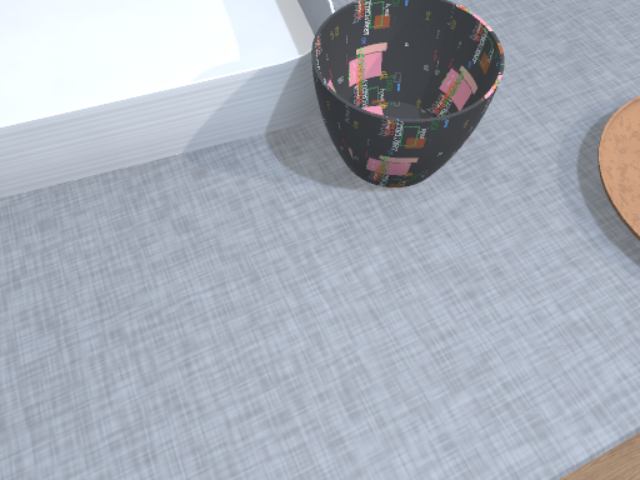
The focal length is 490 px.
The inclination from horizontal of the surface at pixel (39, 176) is 90 deg.
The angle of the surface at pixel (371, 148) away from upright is 9 deg.
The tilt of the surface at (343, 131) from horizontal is 81 deg.
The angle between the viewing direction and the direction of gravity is 30 deg.
